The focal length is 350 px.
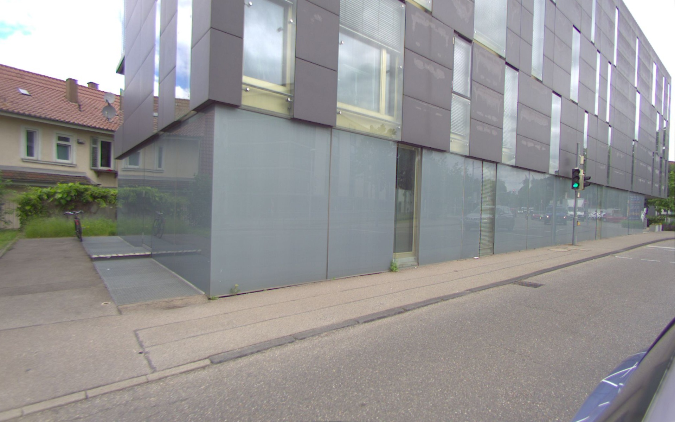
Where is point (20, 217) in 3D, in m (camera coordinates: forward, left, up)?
(14.28, 12.77, -0.41)

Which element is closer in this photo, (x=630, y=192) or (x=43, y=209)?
(x=43, y=209)

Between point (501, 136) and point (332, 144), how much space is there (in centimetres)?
678

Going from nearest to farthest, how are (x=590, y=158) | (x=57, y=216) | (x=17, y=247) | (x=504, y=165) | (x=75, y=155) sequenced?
(x=17, y=247), (x=504, y=165), (x=57, y=216), (x=590, y=158), (x=75, y=155)

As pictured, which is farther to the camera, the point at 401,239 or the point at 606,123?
the point at 606,123

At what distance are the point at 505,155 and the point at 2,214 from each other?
22.7 metres

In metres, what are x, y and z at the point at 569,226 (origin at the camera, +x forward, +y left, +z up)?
(15.64, -10.58, -0.83)

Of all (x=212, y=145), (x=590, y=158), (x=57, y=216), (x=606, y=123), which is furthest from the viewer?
(x=606, y=123)

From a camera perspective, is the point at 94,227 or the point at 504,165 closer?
the point at 504,165

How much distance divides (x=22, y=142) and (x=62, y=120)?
2.03 m

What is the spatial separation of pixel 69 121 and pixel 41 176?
10.2 ft

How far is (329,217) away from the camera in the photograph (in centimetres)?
709

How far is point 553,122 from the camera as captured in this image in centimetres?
1360

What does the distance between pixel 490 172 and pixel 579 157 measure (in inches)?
283

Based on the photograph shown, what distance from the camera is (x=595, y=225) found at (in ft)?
58.5

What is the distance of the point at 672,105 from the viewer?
1154 inches

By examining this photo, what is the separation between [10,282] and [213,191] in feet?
12.2

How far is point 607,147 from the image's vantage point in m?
18.2

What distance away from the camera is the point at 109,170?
20764mm

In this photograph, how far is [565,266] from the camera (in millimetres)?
9328

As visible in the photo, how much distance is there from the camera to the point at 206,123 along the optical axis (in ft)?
19.3

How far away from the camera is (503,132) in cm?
1117

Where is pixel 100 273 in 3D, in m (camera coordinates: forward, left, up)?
(6.71, 4.47, -1.22)
